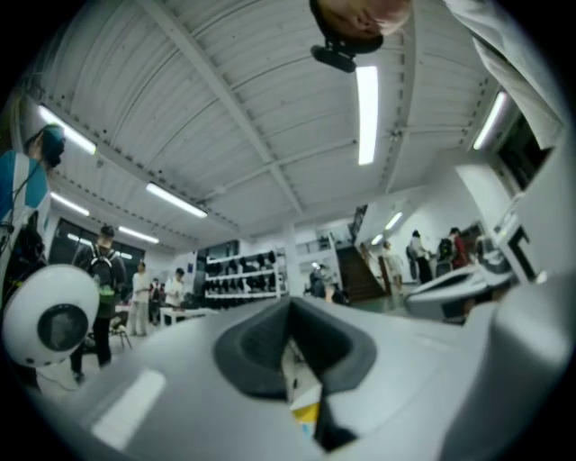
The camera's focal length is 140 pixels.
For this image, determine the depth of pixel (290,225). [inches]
128.5 in
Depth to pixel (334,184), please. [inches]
103.2 in
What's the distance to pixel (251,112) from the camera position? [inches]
49.7 in
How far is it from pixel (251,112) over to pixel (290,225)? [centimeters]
241.5 cm
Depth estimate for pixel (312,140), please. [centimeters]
169.6 cm
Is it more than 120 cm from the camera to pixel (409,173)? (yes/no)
yes
